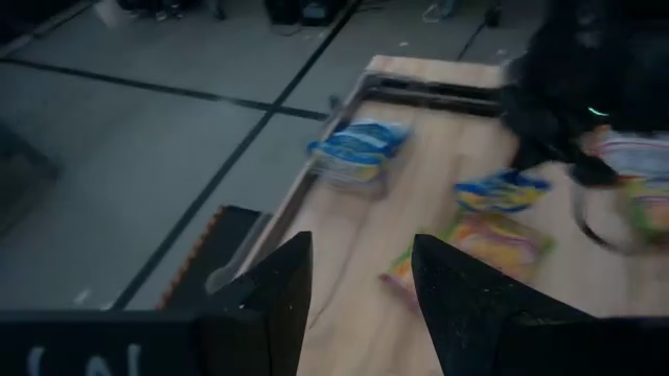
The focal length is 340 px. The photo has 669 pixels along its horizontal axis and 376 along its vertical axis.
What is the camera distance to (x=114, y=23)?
4246 mm

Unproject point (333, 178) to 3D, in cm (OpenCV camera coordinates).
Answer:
(-0.6, -2.5, 63.4)

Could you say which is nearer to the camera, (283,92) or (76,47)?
(283,92)

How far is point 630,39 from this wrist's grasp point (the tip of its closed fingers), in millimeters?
365

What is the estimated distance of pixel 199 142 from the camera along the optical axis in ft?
8.07

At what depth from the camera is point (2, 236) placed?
2087 millimetres

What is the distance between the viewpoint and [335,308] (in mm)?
531

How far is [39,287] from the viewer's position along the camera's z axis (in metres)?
1.81

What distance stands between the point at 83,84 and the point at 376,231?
389.3cm

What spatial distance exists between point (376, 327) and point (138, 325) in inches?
19.92

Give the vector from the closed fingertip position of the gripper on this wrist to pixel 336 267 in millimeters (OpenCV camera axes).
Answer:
(-12, 111, 464)

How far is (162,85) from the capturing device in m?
3.11

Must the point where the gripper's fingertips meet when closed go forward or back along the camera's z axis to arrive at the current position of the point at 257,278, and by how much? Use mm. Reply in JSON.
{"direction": "back", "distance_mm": 37}

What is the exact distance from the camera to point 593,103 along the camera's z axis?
357 mm

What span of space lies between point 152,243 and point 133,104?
5.294ft

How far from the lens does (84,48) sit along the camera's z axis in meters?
3.91

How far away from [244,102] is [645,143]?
2585 millimetres

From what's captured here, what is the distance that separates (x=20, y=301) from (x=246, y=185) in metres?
1.31

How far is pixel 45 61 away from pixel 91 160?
235.7 centimetres

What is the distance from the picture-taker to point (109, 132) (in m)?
2.70

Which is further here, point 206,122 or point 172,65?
point 172,65

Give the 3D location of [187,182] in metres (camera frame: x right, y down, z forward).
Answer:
(-0.982, -0.060, 2.215)

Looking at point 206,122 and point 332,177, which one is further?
point 206,122

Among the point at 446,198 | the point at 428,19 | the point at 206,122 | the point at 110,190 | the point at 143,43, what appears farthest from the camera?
the point at 143,43

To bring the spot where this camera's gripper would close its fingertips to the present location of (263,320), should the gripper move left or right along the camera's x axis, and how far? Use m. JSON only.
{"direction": "left", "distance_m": 0.022}

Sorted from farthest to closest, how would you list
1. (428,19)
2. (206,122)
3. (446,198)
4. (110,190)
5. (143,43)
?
(143,43), (428,19), (206,122), (110,190), (446,198)

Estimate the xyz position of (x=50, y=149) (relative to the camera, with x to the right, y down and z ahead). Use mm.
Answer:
(-2286, -331, 2670)
